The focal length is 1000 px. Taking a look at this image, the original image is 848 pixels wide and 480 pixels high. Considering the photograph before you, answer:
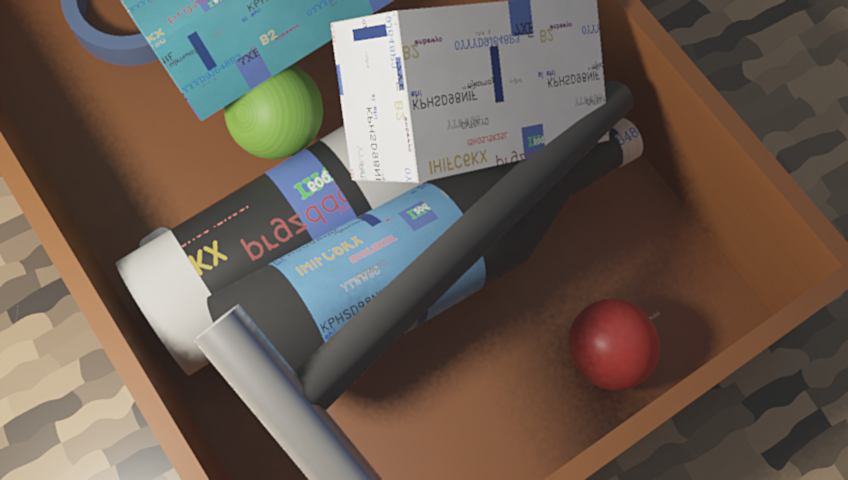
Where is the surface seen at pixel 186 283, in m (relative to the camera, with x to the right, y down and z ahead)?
(-0.147, 0.027, 0.620)

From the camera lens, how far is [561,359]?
2.287 ft

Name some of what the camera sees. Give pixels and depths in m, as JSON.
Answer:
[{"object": "box", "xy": [464, 84], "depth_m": 0.567}]

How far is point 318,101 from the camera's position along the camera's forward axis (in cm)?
66.1

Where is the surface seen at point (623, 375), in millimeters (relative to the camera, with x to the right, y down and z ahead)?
(128, 87, 645)

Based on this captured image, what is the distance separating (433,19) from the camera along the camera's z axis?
550 mm

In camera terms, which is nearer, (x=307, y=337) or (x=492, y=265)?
(x=307, y=337)

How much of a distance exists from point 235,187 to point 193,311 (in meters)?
0.141

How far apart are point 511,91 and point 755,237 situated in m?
0.207

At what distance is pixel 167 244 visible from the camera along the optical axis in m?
0.635

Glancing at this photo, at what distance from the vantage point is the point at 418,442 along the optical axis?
0.677 meters

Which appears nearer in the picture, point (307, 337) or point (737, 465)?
point (307, 337)

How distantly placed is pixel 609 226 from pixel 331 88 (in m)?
0.233

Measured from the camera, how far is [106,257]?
2.349 ft

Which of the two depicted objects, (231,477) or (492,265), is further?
(231,477)

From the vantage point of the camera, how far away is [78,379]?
69.0 cm

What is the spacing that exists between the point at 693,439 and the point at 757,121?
0.818ft

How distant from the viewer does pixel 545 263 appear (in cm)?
72.0
